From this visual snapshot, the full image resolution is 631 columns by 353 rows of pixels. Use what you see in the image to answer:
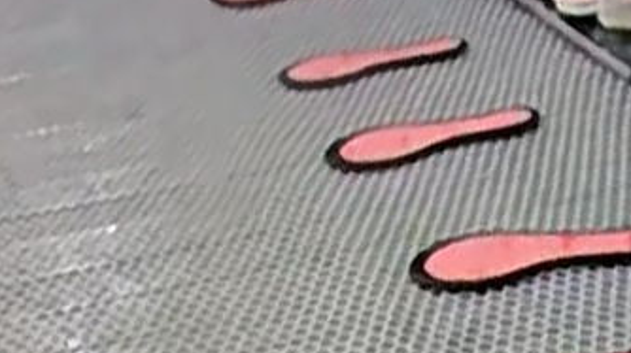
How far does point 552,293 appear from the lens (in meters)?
1.078

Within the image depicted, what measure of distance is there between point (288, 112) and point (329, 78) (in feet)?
0.345

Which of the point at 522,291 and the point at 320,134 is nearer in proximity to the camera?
the point at 522,291

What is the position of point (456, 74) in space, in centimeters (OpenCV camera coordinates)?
(16.1, -11.7, 151.4)

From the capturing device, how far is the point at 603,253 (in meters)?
1.137

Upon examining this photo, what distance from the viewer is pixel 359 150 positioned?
132.5 centimetres

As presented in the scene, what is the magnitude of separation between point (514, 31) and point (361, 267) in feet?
1.903

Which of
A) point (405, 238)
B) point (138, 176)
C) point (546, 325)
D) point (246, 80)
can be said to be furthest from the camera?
point (246, 80)

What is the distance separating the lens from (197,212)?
1.266 meters

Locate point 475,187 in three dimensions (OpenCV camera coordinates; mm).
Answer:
(152, 11, 1250)

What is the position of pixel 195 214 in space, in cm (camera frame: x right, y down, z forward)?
(-11.3, 3.6, 126.4)

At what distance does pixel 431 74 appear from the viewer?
4.991 ft

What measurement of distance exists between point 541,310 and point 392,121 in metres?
0.386

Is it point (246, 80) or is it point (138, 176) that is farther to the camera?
point (246, 80)

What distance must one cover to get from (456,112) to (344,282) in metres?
0.345

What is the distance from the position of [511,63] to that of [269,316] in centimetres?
56.3

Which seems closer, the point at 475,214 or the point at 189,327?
the point at 189,327

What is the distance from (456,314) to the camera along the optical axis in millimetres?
1074

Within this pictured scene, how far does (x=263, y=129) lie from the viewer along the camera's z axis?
1418 mm

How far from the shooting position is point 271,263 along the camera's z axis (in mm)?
1157

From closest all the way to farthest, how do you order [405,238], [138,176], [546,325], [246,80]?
[546,325]
[405,238]
[138,176]
[246,80]

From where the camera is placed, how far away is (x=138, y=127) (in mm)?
1453

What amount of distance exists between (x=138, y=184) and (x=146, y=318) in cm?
26.1
